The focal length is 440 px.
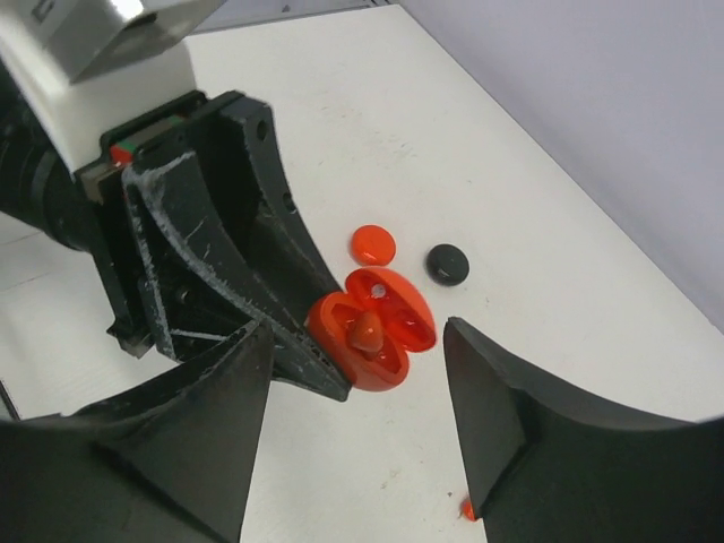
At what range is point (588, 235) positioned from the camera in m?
0.601

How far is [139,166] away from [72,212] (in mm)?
64

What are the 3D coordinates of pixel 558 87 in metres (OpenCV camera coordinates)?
(0.280, -0.269, 0.628)

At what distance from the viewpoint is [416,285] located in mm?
472

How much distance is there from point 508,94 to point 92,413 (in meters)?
0.739

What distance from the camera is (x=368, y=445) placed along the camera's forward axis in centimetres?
37.5

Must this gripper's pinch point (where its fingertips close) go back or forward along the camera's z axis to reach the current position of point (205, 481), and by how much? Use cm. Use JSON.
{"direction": "back", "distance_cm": 6.4}

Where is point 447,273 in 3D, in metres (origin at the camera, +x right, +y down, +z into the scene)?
(0.089, -0.002, 0.471)

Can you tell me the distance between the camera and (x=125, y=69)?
136 millimetres

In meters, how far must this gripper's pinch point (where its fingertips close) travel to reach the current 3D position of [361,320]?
0.030

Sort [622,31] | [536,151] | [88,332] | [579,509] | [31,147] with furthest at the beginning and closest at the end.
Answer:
[536,151], [622,31], [88,332], [31,147], [579,509]

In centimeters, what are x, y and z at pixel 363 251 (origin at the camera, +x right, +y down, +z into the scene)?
(0.0, -2.3, 45.1)

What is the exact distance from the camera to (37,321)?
343 millimetres

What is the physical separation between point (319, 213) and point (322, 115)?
154mm

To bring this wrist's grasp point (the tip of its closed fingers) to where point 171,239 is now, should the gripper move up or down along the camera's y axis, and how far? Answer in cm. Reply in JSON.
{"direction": "up", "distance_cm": 2.9}

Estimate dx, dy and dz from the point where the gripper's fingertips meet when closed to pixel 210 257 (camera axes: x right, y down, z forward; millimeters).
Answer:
(-52, -24, 5)

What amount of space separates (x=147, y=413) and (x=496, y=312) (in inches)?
17.90

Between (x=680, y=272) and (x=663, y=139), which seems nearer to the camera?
(x=663, y=139)

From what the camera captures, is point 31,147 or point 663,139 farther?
point 663,139

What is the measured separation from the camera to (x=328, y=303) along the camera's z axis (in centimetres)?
17.8

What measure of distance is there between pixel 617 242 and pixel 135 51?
644 millimetres

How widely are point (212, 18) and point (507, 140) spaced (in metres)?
0.464

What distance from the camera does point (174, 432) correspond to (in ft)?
0.233

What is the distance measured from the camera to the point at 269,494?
1.095 feet

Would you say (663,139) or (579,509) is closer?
(579,509)

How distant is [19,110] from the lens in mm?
174

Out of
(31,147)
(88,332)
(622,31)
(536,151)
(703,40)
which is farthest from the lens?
(536,151)
